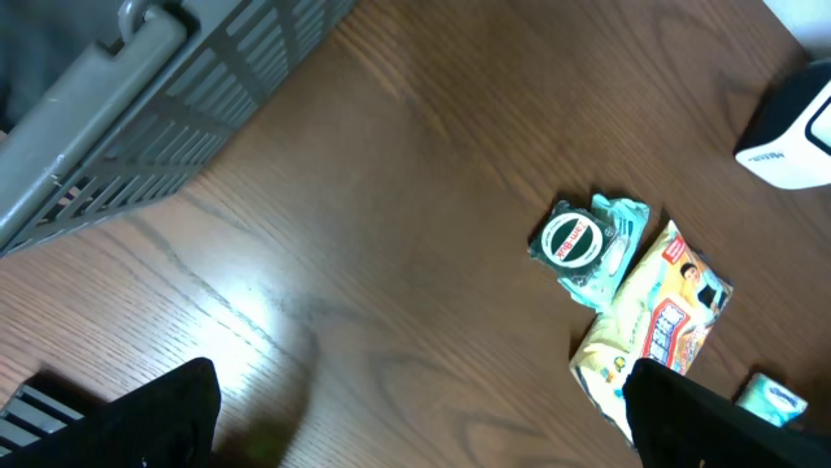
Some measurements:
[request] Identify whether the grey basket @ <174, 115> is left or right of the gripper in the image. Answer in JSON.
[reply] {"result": "left"}
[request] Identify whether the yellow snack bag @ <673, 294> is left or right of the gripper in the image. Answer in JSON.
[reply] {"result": "right"}
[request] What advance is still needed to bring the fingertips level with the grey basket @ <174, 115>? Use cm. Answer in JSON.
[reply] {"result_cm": 13.7}
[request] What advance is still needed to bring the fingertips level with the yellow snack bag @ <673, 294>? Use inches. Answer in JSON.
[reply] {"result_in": 11.6}
